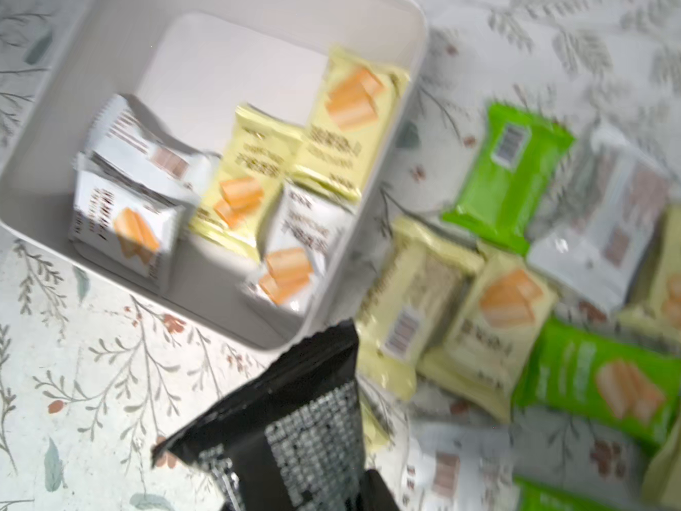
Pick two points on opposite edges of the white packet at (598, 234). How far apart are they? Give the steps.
Real size ≈ 8.3 cm
Endpoints: (570, 288), (643, 151)
Size in pixels = sqrt((643 - 570)^2 + (288 - 151)^2) = 155 px
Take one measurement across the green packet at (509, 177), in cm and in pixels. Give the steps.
Real size ≈ 7.6 cm
Endpoints: (483, 238), (536, 114)
Size in pixels = sqrt((536 - 483)^2 + (238 - 114)^2) = 135 px
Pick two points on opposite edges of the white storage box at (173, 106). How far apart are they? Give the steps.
Real size ≈ 19.0 cm
Endpoints: (62, 59), (375, 193)
Size in pixels = sqrt((375 - 62)^2 + (193 - 59)^2) = 340 px
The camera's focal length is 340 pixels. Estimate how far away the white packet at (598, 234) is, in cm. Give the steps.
Depth = focal length * real size / size in pixels = 340 * 8.3 / 155 = 18.2 cm
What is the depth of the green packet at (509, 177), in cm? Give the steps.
Depth = focal length * real size / size in pixels = 340 * 7.6 / 135 = 19.1 cm
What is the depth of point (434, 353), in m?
0.19
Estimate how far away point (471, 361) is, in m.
0.19
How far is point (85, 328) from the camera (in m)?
0.23
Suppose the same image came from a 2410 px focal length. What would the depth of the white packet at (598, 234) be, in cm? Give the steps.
Depth = focal length * real size / size in pixels = 2410 * 8.3 / 155 = 129.1 cm
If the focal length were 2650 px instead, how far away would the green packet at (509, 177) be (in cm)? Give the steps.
Depth = focal length * real size / size in pixels = 2650 * 7.6 / 135 = 149.2 cm
